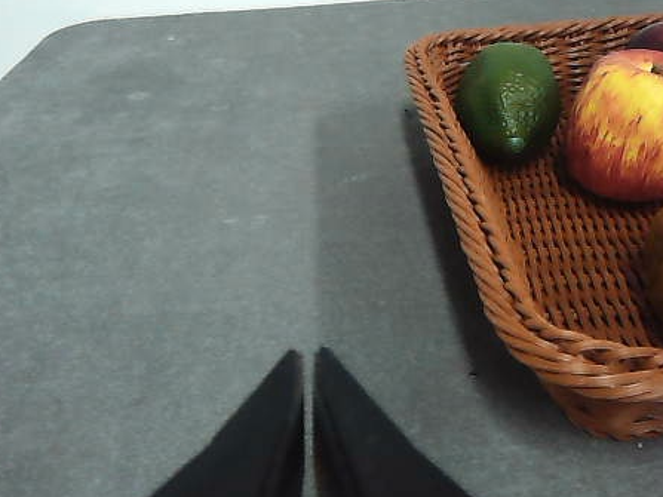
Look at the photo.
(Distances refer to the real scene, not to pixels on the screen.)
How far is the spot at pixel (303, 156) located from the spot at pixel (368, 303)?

0.147 m.

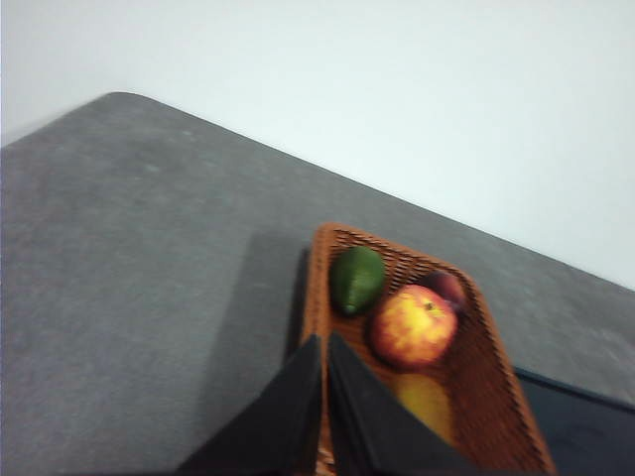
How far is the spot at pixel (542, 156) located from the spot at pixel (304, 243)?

0.455 m.

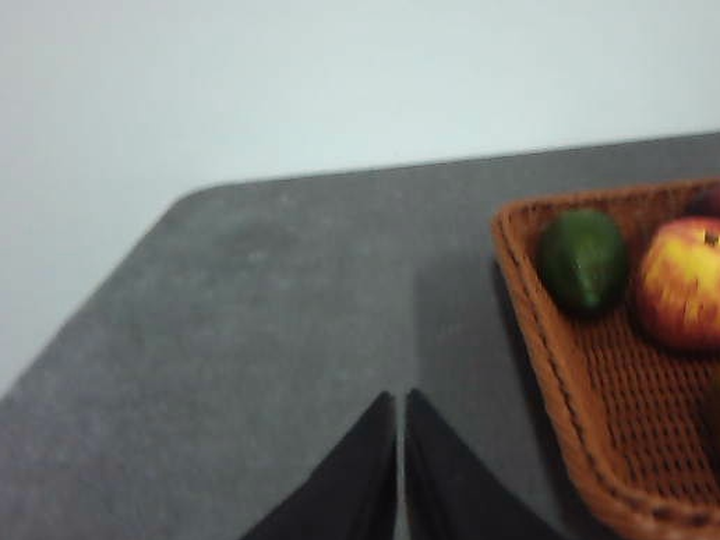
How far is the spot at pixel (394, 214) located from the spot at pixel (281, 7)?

0.250 m.

